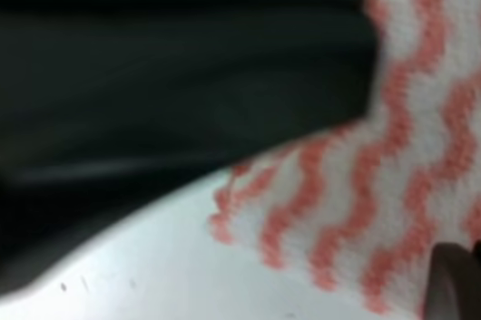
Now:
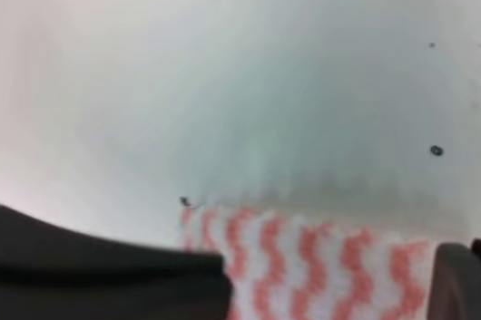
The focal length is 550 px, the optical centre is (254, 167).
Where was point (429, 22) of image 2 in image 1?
out of view
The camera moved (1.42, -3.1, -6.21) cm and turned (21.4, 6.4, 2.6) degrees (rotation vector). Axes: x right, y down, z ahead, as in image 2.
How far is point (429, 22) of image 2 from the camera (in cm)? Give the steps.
Match in image 1: out of view, so can't triangulate
Estimated depth ~ 17.2 cm
